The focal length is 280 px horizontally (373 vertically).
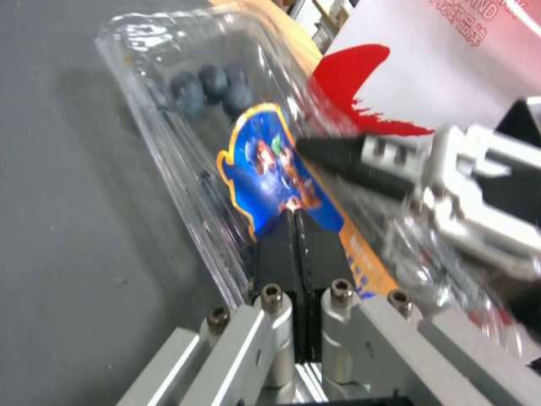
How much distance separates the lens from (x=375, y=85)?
0.284 metres

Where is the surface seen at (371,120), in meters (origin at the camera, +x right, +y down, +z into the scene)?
(0.107, -0.067, 0.290)

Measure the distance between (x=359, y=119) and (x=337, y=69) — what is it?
0.172ft

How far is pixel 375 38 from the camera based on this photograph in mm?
283

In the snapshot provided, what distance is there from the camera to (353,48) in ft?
0.982

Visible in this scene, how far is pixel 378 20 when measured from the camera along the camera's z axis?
280 millimetres

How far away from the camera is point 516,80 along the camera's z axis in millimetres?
213

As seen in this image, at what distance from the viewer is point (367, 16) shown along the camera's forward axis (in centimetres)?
28.9

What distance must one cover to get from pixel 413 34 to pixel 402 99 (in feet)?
0.150

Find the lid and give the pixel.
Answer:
(270, 170)

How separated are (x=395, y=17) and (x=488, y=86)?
0.098m

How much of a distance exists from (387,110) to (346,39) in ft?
0.263

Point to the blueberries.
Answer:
[211, 90]

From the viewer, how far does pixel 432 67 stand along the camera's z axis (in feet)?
0.815

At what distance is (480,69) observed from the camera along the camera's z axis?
0.742 feet

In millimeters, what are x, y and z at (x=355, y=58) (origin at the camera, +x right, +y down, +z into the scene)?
(93, -121, 298)
